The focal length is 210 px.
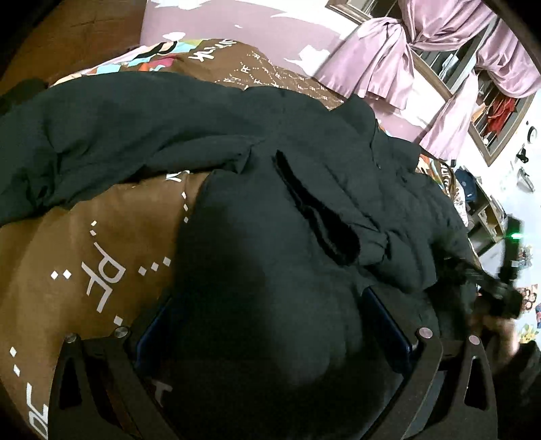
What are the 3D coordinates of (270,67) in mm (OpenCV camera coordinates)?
(-4, -553, 556)

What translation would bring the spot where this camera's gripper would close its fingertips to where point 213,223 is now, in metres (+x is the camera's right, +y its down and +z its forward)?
(-0.034, -0.037, -0.011)

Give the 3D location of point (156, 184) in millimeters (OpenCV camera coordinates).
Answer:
(-89, -34, 140)

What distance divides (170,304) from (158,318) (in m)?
0.015

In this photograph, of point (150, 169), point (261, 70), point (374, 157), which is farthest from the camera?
point (261, 70)

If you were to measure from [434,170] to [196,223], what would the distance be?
1345 millimetres

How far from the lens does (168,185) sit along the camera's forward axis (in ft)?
0.465

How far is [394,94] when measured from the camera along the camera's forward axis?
0.765 m

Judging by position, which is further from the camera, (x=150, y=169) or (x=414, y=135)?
(x=414, y=135)

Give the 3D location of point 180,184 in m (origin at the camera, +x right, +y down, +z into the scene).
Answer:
(-0.070, -0.033, 0.146)

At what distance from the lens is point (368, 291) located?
3.85 inches

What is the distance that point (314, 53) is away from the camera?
0.733m

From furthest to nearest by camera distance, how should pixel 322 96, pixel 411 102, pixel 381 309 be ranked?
pixel 411 102, pixel 322 96, pixel 381 309

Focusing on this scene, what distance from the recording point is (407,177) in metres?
0.330

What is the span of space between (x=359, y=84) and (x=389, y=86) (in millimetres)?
181

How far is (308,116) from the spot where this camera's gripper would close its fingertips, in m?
0.245

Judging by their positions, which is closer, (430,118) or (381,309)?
(381,309)

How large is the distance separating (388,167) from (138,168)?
0.365 m

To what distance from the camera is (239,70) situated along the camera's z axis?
487 millimetres

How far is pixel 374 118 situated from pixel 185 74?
0.451 metres

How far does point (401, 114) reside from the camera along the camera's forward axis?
912mm

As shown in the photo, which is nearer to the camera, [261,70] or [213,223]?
[213,223]

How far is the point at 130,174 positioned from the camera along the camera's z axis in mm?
138

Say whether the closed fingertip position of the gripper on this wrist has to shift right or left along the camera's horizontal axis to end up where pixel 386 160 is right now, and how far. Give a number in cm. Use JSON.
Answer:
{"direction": "right", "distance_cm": 21.4}

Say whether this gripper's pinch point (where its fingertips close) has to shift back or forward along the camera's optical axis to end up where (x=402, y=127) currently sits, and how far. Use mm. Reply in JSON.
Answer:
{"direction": "forward", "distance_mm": 844}

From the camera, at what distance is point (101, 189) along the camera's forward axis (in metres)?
0.124

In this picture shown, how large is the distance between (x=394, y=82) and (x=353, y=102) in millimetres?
772
